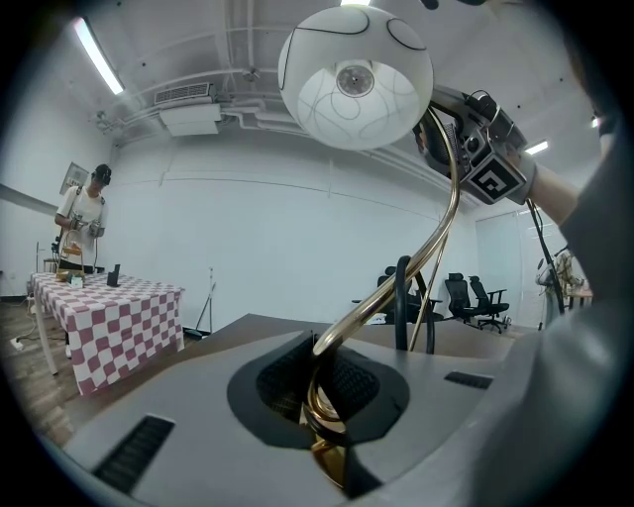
Say the depth of the surface at (x=365, y=233).
A. 1.2 m
B. 0.6 m
C. 2.1 m
D. 0.4 m

C.

How much distance separates the camera from the surface at (x=406, y=191)?
A. 3.4 m
B. 2.3 m

B.

Need to know the nearer one: the surface at (x=194, y=273) or the surface at (x=399, y=180).
A. the surface at (x=399, y=180)
B. the surface at (x=194, y=273)

B.

